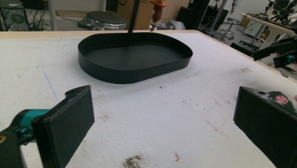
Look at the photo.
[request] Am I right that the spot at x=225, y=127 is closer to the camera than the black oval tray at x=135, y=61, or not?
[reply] yes
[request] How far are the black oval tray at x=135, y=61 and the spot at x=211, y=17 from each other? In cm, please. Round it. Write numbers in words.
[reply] three hundred forty-seven centimetres
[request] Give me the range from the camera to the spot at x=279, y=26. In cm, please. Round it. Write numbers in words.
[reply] one hundred eighty-three centimetres
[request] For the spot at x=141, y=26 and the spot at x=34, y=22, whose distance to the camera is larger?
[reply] the spot at x=141, y=26
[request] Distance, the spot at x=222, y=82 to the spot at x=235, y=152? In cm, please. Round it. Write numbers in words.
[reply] twenty-one centimetres
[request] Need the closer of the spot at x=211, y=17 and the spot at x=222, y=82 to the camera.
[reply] the spot at x=222, y=82
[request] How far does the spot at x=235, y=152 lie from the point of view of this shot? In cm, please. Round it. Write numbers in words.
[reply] twenty-two centimetres
